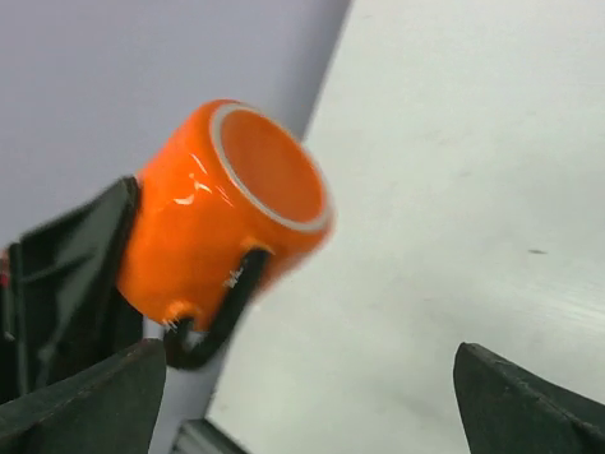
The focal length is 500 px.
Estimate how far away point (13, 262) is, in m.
0.25
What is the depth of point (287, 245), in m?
0.22
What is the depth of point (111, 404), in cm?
11.0
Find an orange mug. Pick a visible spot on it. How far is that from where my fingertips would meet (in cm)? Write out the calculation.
Where the fingertips would meet: at (309, 352), depth ≈ 14.9 cm
Orange mug: at (232, 191), depth ≈ 20.6 cm
Forward = object depth - fingertip depth = 20.6 - 14.9 = 5.7 cm
Right of the fingertips ≈ -3.2 cm
Down from the fingertips ≈ -5.8 cm
Straight-line distance = √(forward² + right² + down²) = √(5.7² + (-3.2)² + (-5.8)²) = 8.7 cm
